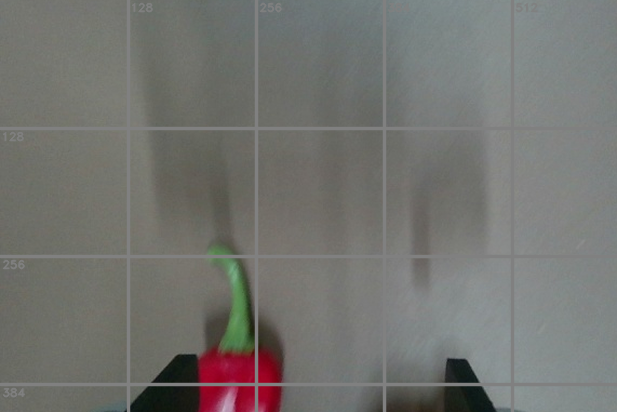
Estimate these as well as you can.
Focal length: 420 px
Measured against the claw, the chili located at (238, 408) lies left.
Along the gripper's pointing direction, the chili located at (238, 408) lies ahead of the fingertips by 2.1 centimetres.
